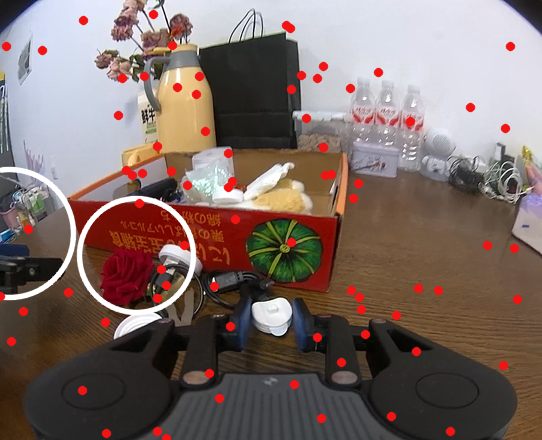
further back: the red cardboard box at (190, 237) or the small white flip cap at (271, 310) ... The red cardboard box
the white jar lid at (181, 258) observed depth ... 19.9 centimetres
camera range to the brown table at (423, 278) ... 21.6 centimetres
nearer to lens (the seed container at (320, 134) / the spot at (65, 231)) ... The spot at (65, 231)
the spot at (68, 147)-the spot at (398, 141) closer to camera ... The spot at (398, 141)
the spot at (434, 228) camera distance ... 30.5 centimetres
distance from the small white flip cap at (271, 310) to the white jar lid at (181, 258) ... 9.8 centimetres
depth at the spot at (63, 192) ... 123.4 centimetres
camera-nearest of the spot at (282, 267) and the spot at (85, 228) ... The spot at (282, 267)
